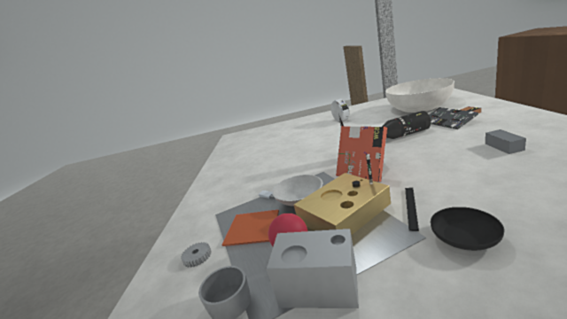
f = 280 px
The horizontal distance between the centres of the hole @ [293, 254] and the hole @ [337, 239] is 0.062 m.
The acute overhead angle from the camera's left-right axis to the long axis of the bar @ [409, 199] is 71°.
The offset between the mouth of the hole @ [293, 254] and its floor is 0.004 m.
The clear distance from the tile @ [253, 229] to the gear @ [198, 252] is 0.021 m.
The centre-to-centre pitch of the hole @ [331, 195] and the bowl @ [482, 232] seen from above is 0.216 m.
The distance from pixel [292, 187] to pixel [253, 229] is 0.155 m.
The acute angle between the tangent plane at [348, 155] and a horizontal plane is 61°.
